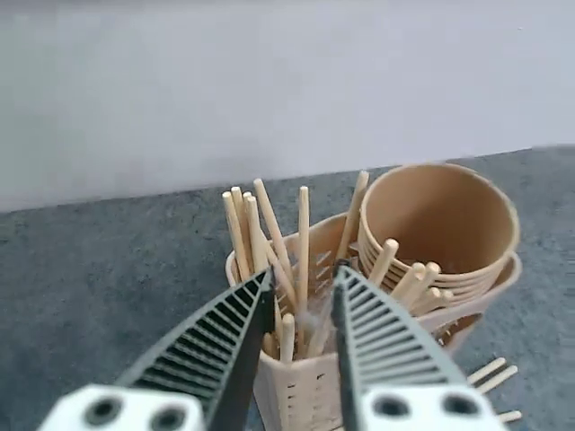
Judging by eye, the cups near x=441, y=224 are 25 centimeters from the camera.
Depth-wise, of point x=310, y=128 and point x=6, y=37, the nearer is point x=6, y=37.
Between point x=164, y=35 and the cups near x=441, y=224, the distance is 29 centimeters.
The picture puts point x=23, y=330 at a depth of 36 centimeters.
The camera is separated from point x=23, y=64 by 36 centimeters.
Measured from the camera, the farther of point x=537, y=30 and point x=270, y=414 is point x=537, y=30.
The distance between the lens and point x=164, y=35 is 37 centimeters.
